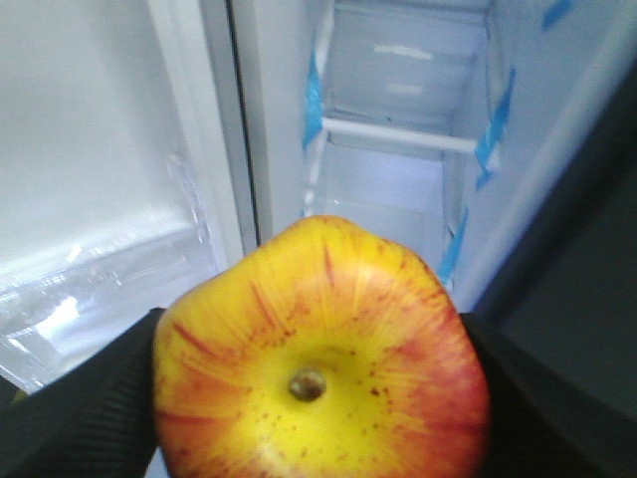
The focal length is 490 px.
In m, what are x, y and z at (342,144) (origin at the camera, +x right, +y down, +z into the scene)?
(0.056, -0.183, 1.139)

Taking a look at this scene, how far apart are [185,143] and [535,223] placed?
448 millimetres

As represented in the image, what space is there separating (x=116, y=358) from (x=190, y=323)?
0.015 meters

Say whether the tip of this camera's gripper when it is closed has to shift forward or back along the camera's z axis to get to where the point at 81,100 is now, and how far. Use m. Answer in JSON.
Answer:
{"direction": "forward", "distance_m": 0.301}

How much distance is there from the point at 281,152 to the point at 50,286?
1.079 ft

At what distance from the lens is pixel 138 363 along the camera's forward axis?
0.094m

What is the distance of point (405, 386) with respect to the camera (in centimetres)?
8.8

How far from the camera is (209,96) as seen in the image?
44.4 centimetres

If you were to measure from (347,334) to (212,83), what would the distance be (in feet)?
1.282

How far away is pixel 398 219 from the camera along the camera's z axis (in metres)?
1.259

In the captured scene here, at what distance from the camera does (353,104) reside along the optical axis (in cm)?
113.5

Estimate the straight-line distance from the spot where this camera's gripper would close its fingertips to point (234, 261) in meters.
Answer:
0.547

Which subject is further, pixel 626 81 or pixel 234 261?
pixel 234 261

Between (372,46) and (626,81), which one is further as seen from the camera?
(372,46)

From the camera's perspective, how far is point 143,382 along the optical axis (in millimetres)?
96

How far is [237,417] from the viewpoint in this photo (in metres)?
0.085

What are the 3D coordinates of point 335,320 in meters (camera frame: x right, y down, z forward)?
(0.003, 0.018, 0.089)

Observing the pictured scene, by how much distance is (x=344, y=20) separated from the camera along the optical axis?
98.3 centimetres

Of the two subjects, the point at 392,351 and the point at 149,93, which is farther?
the point at 149,93

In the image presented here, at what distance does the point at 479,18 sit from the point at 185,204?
0.700 metres

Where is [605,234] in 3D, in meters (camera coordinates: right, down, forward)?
(0.313, 0.012, 0.541)

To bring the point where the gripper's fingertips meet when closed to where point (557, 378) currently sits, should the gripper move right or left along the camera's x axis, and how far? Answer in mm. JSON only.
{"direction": "right", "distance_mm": 43}

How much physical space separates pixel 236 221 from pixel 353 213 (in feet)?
2.202

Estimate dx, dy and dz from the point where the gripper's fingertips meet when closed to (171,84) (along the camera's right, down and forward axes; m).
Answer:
(-0.121, -0.145, 0.284)

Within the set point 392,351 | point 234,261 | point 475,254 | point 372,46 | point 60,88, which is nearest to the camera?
point 392,351

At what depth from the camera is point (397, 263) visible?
94 mm

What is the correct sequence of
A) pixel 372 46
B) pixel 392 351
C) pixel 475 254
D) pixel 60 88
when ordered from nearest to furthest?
1. pixel 392 351
2. pixel 60 88
3. pixel 475 254
4. pixel 372 46
